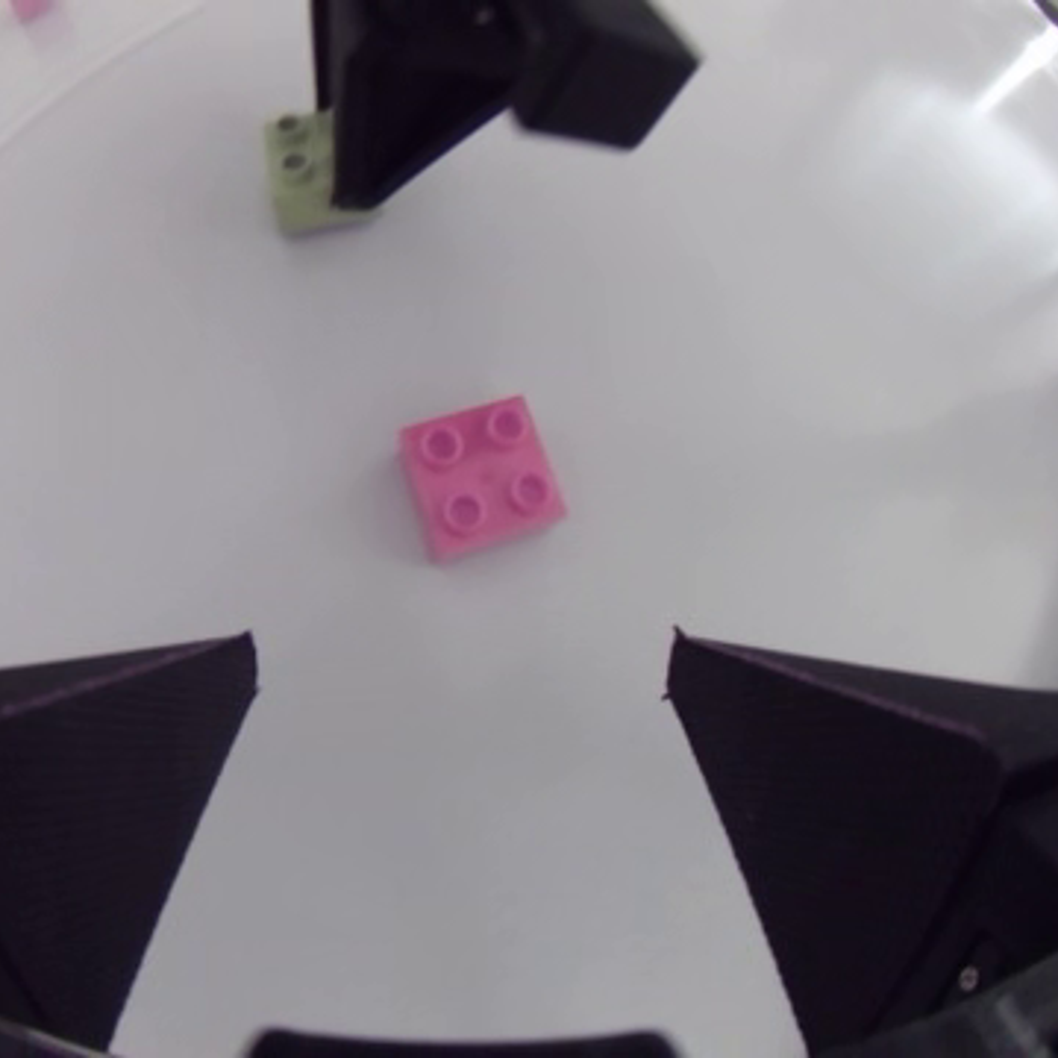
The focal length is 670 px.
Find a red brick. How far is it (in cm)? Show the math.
Position in the image: (486, 480)
Opposite edges: (415, 498), (546, 455)
Size in the image = sqrt((546 - 415)**2 + (498 - 455)**2) = 138 px
Real size ~ 3.3 cm
Distance = focal length * real size / size in the image = 670 * 3.3 / 138 = 16.0 cm
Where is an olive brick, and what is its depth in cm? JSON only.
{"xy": [307, 171], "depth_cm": 16.9}
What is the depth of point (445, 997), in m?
0.14
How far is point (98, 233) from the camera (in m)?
0.18
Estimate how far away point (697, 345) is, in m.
0.19
